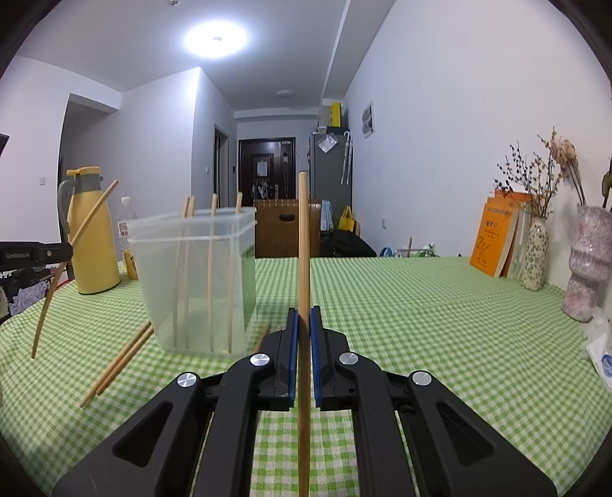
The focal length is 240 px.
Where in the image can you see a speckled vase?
(536,254)

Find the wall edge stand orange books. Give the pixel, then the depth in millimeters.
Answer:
(497, 241), 520 millimeters

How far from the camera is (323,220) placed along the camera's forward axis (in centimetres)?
272.7

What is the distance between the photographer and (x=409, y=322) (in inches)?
13.80

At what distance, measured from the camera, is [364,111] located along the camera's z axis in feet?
7.14

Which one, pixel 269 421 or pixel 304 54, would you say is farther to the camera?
pixel 304 54

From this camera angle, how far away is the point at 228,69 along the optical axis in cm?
234.5

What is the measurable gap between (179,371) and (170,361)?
28 millimetres

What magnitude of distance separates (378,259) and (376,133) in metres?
1.71

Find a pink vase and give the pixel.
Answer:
(585,264)

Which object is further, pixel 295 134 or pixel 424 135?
pixel 295 134

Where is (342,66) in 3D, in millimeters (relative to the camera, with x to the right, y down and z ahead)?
(453, -2272, 2169)

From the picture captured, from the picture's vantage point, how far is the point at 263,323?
14.19 inches

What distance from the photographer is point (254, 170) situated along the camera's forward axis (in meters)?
4.60

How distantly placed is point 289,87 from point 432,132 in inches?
119.11

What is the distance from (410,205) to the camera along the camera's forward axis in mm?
1427

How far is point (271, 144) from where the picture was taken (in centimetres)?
447.5

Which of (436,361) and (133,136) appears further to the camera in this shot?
(133,136)

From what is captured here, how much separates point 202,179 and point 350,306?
301.6 cm

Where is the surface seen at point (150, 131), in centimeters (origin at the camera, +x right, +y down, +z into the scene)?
(-199.1, -157.0, 225.4)
